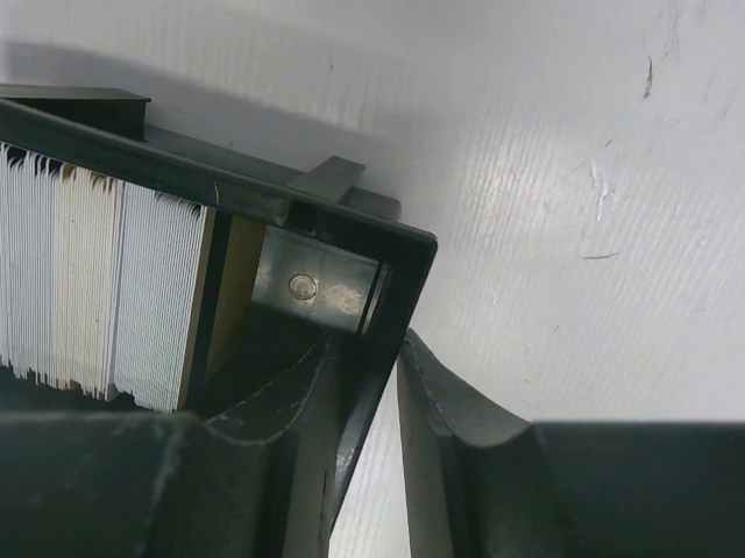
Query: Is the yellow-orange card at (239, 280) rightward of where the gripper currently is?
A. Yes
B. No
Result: B
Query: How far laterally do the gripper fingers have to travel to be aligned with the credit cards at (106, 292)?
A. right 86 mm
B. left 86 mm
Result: B
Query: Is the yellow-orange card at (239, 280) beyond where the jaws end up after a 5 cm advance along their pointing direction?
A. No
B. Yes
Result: A
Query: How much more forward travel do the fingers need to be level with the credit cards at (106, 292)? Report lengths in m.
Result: 0.007 m
